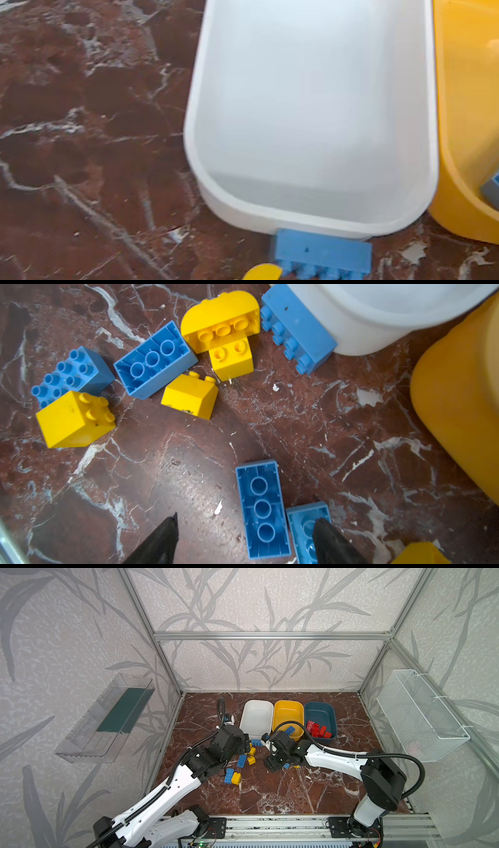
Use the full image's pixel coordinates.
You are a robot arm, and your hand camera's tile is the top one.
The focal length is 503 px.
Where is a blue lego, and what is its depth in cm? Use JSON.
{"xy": [323, 256], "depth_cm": 32.6}
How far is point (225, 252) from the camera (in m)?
0.35
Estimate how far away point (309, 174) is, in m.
0.38
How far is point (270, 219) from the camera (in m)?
0.30
